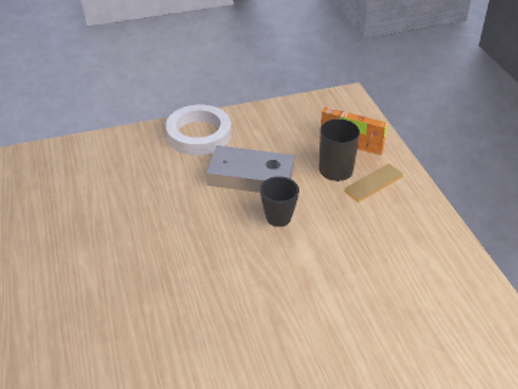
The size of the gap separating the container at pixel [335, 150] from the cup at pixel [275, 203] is 88 millimeters.
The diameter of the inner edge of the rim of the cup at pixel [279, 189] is 49 millimeters.
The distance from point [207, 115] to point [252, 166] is 168 millimeters.
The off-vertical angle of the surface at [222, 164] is 90 deg.
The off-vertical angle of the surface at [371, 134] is 0 deg.
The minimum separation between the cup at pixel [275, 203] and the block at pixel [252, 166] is 25 millimeters.
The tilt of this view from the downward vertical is 47 deg.
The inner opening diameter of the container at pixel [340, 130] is 58 millimeters.
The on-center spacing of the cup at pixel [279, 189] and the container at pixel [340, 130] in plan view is 146 millimeters.
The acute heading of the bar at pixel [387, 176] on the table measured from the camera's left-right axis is 38 deg.
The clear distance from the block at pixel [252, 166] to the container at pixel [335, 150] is 39 millimeters.
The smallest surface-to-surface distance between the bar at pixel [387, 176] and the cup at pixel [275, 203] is 97 millimeters.
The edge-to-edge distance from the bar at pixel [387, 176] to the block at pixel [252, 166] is 85 millimeters.
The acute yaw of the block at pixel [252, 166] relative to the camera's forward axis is 80 deg.
